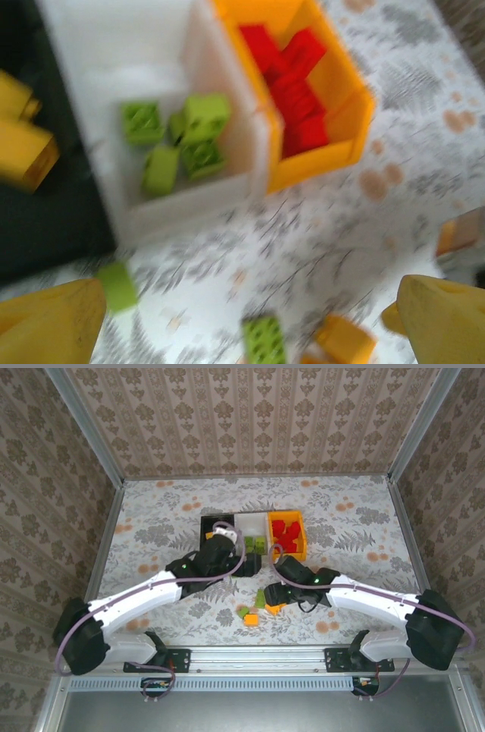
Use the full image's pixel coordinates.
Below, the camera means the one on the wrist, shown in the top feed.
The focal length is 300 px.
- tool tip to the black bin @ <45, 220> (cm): 19.3
